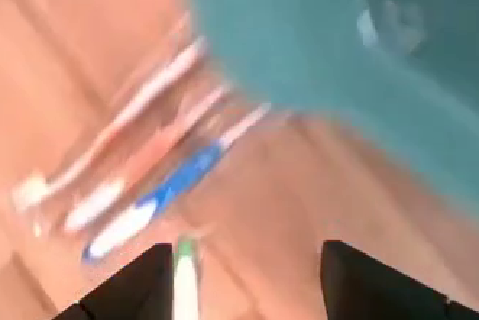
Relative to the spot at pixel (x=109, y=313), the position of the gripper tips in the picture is higher.
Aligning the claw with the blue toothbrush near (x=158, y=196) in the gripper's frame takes 3.8 cm left and 4.3 cm down.
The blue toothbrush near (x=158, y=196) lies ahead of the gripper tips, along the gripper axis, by 13.9 cm.
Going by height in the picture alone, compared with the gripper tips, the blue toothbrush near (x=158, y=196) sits higher.
